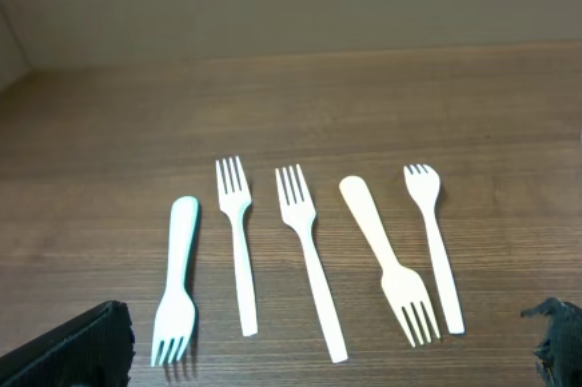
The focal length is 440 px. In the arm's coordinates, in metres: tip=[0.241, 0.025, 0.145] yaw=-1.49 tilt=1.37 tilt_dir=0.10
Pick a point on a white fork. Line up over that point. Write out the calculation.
White fork: at (235, 195)
Spot straight below the gripper: below the image
Error right in the image ~ -0.105 m
Error up in the image ~ 0.228 m
Image right, in the arm's axes = (cos(yaw), sin(yaw)) = (cos(-1.49), sin(-1.49)) = (0.081, -0.997)
Image up, in the arm's axes = (-sin(yaw), cos(yaw)) = (0.997, 0.081)
Move = error right * image right + error up * image up = -0.105 * (0.081, -0.997) + 0.228 * (0.997, 0.081) = (0.219, 0.123) m
Target = tip + move = (0.241, 0.025) + (0.219, 0.123) = (0.460, 0.148) m
Length of the move = sqrt(0.219**2 + 0.123**2) = 0.251 m
Lined up to begin with (within 0.02 m)? 0.251 >= 0.02, so no
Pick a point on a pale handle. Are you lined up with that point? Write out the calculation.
Pale handle: at (354, 187)
Spot straight below the gripper: below the image
Error right in the image ~ -0.001 m
Error up in the image ~ 0.230 m
Image right, in the arm's axes = (cos(yaw), sin(yaw)) = (cos(-1.49), sin(-1.49)) = (0.081, -0.997)
Image up, in the arm's axes = (-sin(yaw), cos(yaw)) = (0.997, 0.081)
Move = error right * image right + error up * image up = -0.001 * (0.081, -0.997) + 0.230 * (0.997, 0.081) = (0.229, 0.020) m
Target = tip + move = (0.241, 0.025) + (0.229, 0.020) = (0.470, 0.045) m
Length of the move = sqrt(0.229**2 + 0.020**2) = 0.230 m
Lined up (within 0.02 m)? 0.230 >= 0.02, so no
